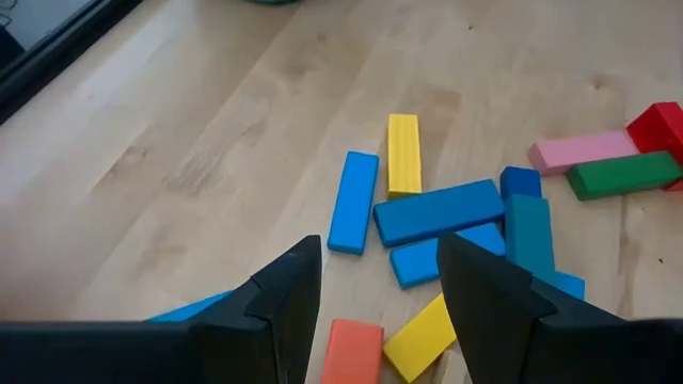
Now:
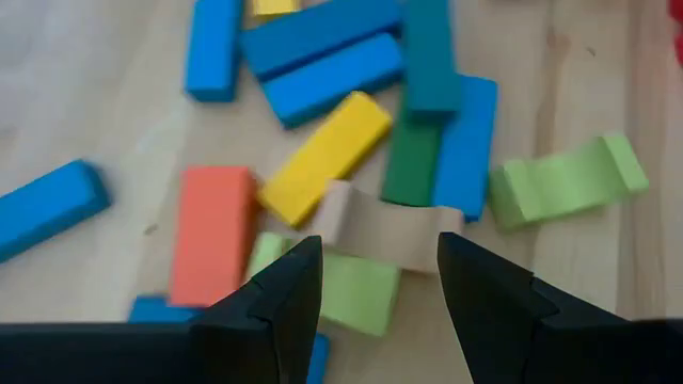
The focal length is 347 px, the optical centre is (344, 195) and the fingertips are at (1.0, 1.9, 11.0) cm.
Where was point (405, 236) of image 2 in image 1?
out of view
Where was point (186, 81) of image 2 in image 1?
[328, 236]
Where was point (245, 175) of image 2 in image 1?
[378, 333]
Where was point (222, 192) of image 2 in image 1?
[362, 348]
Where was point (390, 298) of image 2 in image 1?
out of view
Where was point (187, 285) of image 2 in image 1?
out of view
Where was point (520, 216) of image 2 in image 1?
out of view
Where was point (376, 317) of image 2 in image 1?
out of view
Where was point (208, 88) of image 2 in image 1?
[347, 246]
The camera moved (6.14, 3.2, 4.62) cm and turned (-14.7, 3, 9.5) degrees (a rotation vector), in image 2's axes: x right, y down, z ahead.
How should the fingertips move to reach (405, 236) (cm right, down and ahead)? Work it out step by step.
In image 1: out of view, so can't triangulate
Depth by eye ≈ 16.1 cm
Right of the camera = (x − centre x) × depth ÷ focal length = (405 − 344) × 16.1 ÷ 347 = 2.8 cm
Down from the camera = (y − centre y) × depth ÷ focal length = (236 − 195) × 16.1 ÷ 347 = 1.9 cm
From the fingertips = (right, down, depth) − fingertips = (2.8, 1.9, 16.1) − (1.0, 1.9, 11.0) = (1.8, 0.0, 5.1) cm
Would closing now pinch that exact spot? no
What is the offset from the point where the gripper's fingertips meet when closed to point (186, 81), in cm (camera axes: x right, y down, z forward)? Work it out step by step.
In image 1: (328, 236)
Lens distortion: small
Without the rotation = (328, 236) rotated by (14.7, -3, -9.5) degrees = (309, 150)
Disparity in x = 309 − 186 = 123 px
Pixels from centre = 309 − 344 = -35 px
Depth = (focal length × move right − pixels from centre × move ahead) ÷ disparity = (347 × 6.14 − (-35) × 4.62) ÷ 123 = (2130.58 − (-161.7)) ÷ 123 = 2292.28 ÷ 123 = 18.6 cm
Right of the camera ≈ -8.6 cm
Down from the camera ≈ -6.2 cm
From the fingertips = (right, down, depth) − fingertips = (-8.6, -6.2, 18.6) − (1.0, 1.9, 11.0) = (-9.6, -8.1, 7.6) cm
Would closing now pinch that exact spot? no
